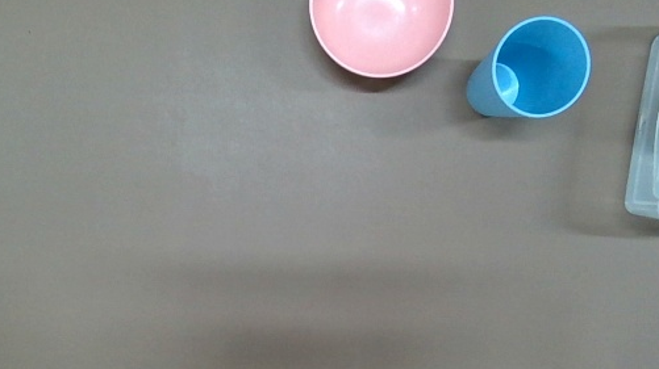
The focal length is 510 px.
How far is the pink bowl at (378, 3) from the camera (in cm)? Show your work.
Actual span ≈ 13.6 cm
Opposite edges: (309, 3), (453, 3)
Span in the image = 453 - 309 = 144 px
Depth = focal length * actual span / span in the image = 510 * 13.6 / 144 = 48.2 cm
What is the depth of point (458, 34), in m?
0.531
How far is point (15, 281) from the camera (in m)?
0.572
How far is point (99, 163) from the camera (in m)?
0.554
